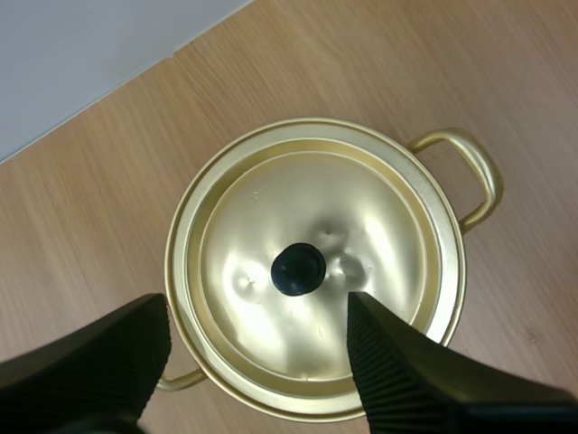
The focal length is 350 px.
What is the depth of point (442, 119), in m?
0.260
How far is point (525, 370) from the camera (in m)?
0.239
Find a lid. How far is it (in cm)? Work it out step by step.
Location: (312, 212)
Endpoints: (199, 361), (425, 169)
Size in pixels = sqrt((425 - 199)^2 + (361 - 169)^2) = 297 px
True size ≈ 17.1 cm
Distance from the camera = focal length * true size / size in pixels = 350 * 17.1 / 297 = 20.2 cm
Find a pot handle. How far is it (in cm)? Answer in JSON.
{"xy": [468, 146], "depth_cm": 16.8}
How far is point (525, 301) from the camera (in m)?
0.242
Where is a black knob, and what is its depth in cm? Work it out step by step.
Location: (298, 270)
Endpoints: (281, 252), (316, 288)
Size in pixels = sqrt((316 - 281)^2 + (288 - 252)^2) = 50 px
True size ≈ 2.5 cm
Distance from the camera = focal length * true size / size in pixels = 350 * 2.5 / 50 = 17.5 cm
